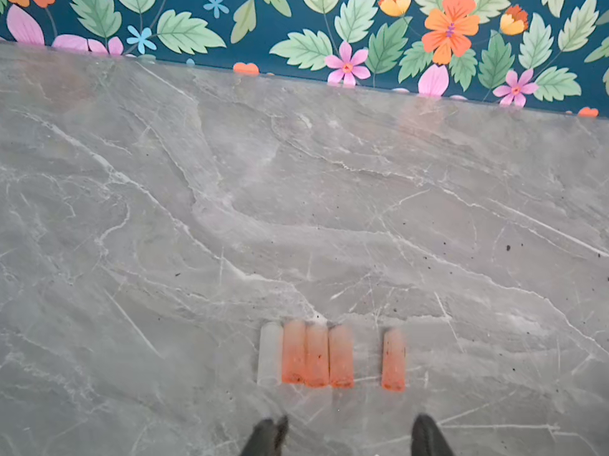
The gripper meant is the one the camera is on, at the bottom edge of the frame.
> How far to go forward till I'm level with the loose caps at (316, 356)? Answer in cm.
14.2 cm
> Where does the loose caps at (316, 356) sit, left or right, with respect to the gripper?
Left
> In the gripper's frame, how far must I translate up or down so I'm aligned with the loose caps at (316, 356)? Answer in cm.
Down: 11.9 cm
